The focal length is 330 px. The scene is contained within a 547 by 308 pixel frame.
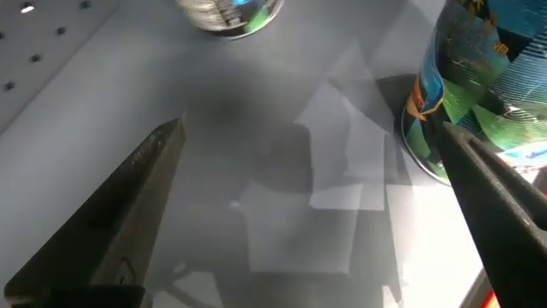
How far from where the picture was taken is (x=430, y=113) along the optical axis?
13.4 centimetres

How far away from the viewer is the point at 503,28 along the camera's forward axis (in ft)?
0.267

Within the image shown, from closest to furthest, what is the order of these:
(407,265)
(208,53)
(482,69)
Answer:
(482,69), (407,265), (208,53)

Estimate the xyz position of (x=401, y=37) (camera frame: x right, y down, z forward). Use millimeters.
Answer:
(76, -69, 185)

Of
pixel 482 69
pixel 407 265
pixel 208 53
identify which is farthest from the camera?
pixel 208 53

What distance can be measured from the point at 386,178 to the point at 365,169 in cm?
1.2

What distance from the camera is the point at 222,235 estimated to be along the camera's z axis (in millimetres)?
177

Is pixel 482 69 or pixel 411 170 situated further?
pixel 411 170

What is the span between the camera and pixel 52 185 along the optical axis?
207mm

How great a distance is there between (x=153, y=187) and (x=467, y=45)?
105mm

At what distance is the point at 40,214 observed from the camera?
203mm

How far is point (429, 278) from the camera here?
0.499 feet

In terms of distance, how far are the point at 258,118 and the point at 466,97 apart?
114 millimetres

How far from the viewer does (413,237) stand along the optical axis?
0.520ft

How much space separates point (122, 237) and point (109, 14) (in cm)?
21.9

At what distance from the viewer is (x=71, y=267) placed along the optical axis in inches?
2.74

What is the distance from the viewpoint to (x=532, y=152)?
10.9 cm

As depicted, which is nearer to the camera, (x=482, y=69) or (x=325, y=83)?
(x=482, y=69)

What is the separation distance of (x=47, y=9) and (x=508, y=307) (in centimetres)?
27.8

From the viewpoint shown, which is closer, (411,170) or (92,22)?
(411,170)

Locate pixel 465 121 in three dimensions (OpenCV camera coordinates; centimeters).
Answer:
(7.1, -1.2, 11.6)

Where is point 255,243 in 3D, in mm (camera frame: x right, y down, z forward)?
(-9, 47, 172)

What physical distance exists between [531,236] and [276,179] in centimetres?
12.1
